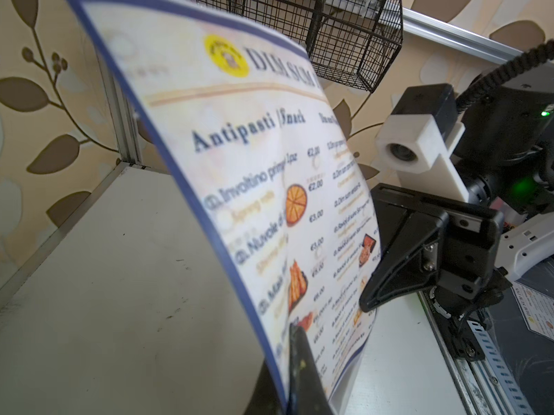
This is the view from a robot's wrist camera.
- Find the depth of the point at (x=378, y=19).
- About 40.9 centimetres.
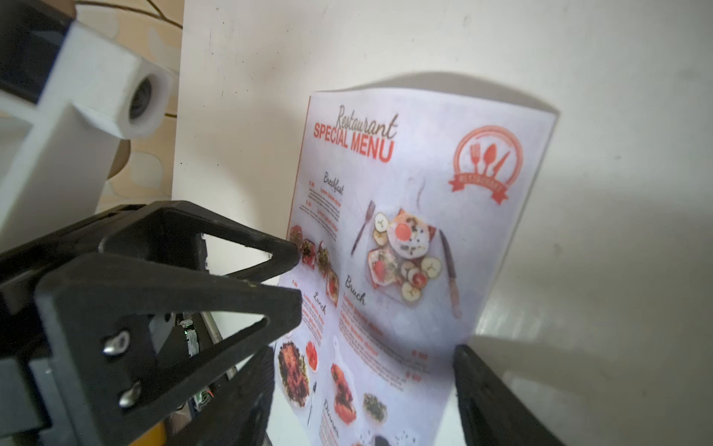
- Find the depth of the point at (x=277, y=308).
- About 12.1 centimetres.
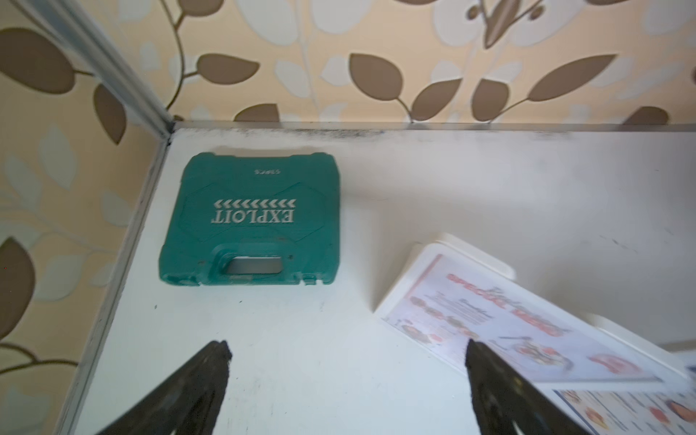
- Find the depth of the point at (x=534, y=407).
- About 6.2 centimetres.
